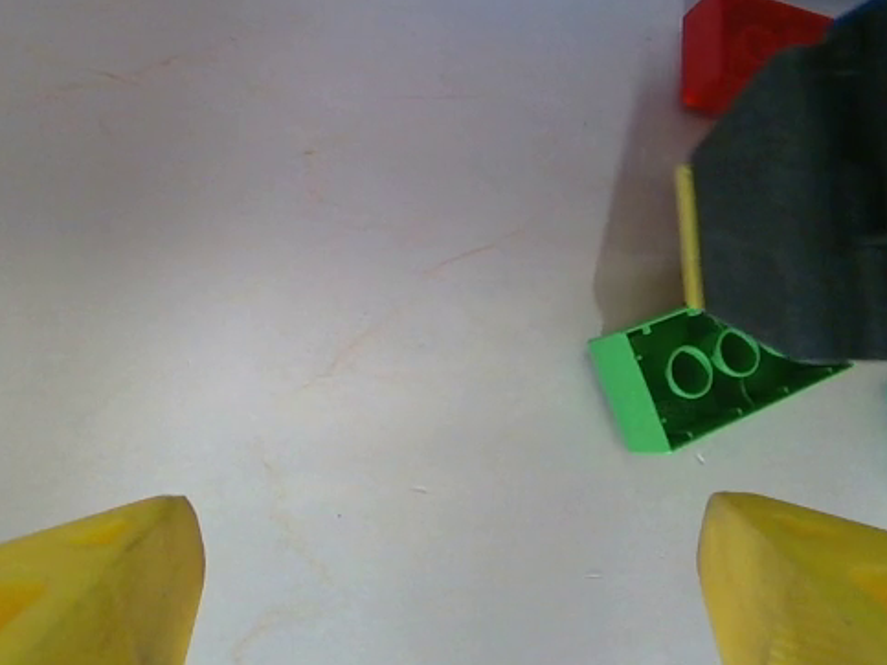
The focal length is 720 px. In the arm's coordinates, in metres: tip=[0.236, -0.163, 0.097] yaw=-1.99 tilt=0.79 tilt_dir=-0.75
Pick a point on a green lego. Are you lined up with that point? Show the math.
Green lego: pixel (680, 375)
Spot straight below the gripper: (341, 508)
Error right in the image ≈ 0.083 m
Error up in the image ≈ 0.032 m
Image right, in the arm's axes = (cos(yaw), sin(yaw)) = (cos(-1.99), sin(-1.99)) = (-0.407, -0.913)
Image up, in the arm's axes = (-sin(yaw), cos(yaw)) = (0.913, -0.407)
Move = error right × image right + error up × image up = 0.083 × (-0.407, -0.913) + 0.032 × (0.913, -0.407) = (-0.005, -0.089) m
New position = tip + move = (0.236, -0.163) + (-0.005, -0.089) = (0.231, -0.252) m
Distance to move = √((-0.005)² + (-0.089)²) = 0.089 m
Lined up (within 0.02 m)? 0.089 ≥ 0.02, so no
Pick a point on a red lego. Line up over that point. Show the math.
Red lego: pixel (733, 30)
Spot straight below the gripper: (341, 508)
Error right in the image ≈ 0.107 m
Error up in the image ≈ 0.132 m
Image right, in the arm's axes = (cos(yaw), sin(yaw)) = (cos(-1.99), sin(-1.99)) = (-0.407, -0.913)
Image up, in the arm's axes = (-sin(yaw), cos(yaw)) = (0.913, -0.407)
Move = error right × image right + error up × image up = 0.107 × (-0.407, -0.913) + 0.132 × (0.913, -0.407) = (0.077, -0.151) m
New position = tip + move = (0.236, -0.163) + (0.077, -0.151) = (0.313, -0.314) m
Distance to move = √(0.077² + (-0.151)²) = 0.169 m
Lined up before moving (within 0.02 m)? 0.169 ≥ 0.02, so no
